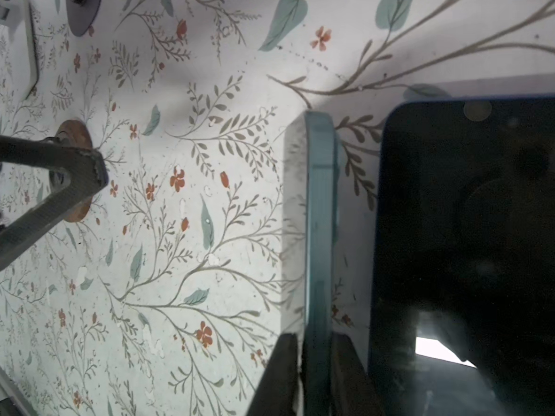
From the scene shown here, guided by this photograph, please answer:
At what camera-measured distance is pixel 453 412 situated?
11.3cm

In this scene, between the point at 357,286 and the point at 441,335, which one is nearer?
the point at 441,335

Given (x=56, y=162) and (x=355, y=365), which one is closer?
(x=355, y=365)

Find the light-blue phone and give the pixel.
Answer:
[319, 216]

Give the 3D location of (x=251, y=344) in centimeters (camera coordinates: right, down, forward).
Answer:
(-1.3, 7.0, 18.7)

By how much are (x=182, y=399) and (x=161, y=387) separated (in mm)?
27

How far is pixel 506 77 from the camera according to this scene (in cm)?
9.6

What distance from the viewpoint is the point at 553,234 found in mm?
87

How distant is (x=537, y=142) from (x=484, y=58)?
3.4cm

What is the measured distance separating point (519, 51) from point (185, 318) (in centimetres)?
22.9

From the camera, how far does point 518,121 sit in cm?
8.8

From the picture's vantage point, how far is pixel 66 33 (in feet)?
1.11

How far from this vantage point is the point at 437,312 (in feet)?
0.37

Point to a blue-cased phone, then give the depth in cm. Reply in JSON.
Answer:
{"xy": [500, 240], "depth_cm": 9.6}

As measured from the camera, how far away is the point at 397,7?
0.384 ft

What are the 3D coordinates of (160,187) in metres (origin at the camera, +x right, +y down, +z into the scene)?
(-0.083, -0.016, 0.239)

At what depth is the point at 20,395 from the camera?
0.49 metres

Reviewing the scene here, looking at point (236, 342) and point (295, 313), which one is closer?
point (295, 313)

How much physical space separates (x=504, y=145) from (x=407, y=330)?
7.1 cm
